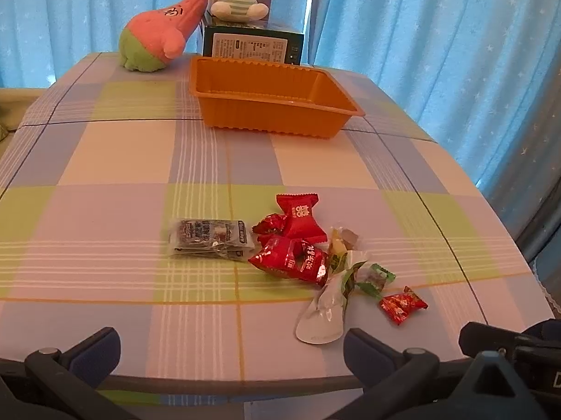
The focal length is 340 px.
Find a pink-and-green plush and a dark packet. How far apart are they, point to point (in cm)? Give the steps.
Pink-and-green plush: at (159, 34), depth ≈ 61.9 cm
Dark packet: at (211, 238), depth ≈ 33.6 cm
Offset in the image plane ≈ 46.6 cm
Depth offset = 61.9 - 33.6 = 28.3 cm
Distance = sqrt(offset in the image plane^2 + depth offset^2) = sqrt(46.6^2 + 28.3^2) = 54.5 cm
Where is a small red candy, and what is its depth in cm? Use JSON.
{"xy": [402, 303], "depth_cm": 30.9}
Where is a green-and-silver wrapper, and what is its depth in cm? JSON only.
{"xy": [327, 311], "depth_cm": 29.9}
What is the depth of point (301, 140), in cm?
53.4
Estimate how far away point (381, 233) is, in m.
0.402
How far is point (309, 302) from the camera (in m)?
0.322
